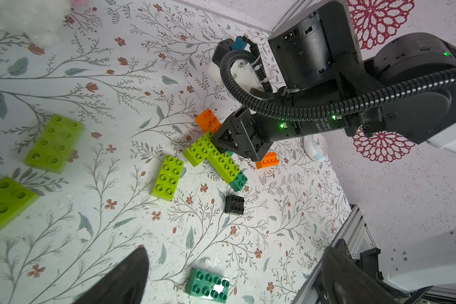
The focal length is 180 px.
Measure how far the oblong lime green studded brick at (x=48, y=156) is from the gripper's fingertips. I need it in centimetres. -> 25.9 cm
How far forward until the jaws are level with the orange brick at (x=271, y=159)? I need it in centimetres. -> 34.1 cm
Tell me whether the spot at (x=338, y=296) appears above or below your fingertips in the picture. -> below
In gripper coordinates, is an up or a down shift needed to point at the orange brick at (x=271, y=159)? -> down
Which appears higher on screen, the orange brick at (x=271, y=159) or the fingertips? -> the orange brick at (x=271, y=159)
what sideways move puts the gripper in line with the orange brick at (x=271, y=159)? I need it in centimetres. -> right: 8.4 cm
